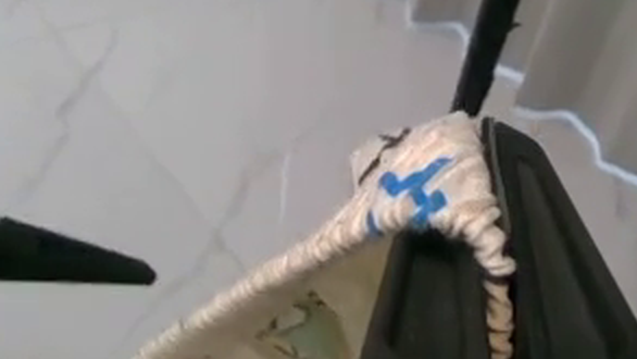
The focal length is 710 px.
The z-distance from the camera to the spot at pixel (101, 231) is 1.24 meters.
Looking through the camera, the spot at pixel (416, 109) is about 1.51 meters away.
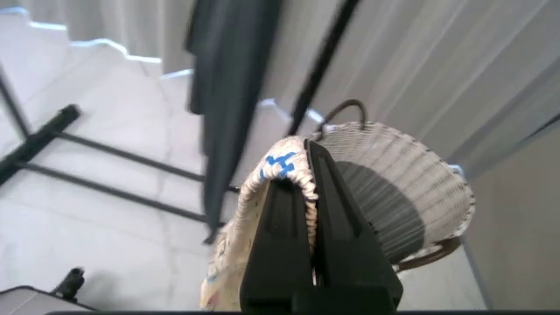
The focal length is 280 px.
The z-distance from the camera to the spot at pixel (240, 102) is 0.38 meters.
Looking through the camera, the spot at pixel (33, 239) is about 0.70 meters away.
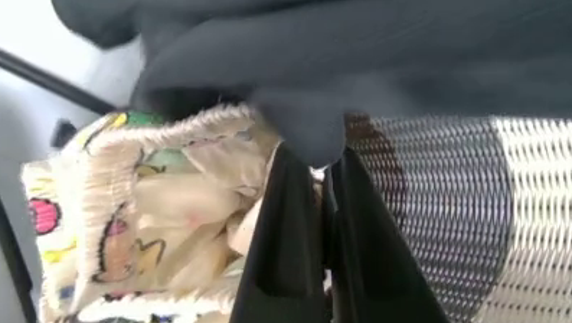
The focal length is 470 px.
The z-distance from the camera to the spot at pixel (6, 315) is 0.34 meters.
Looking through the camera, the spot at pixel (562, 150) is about 0.51 meters away.
